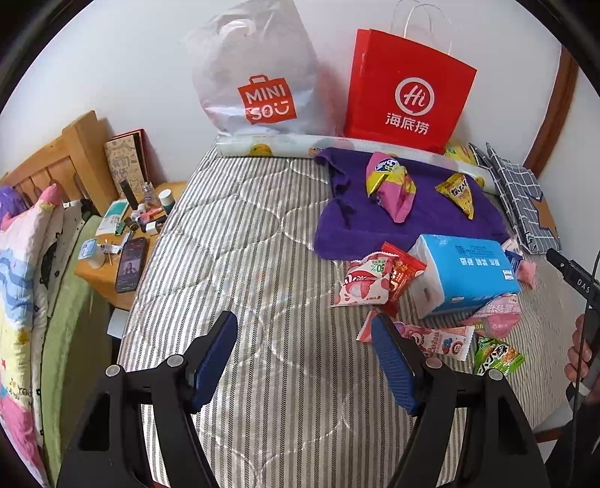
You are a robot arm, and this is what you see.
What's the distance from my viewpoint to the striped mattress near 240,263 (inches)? about 11 inches
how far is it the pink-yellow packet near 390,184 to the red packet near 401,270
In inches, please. about 5 inches
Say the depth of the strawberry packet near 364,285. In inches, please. about 9 inches
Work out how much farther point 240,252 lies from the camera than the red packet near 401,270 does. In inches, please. about 2 inches
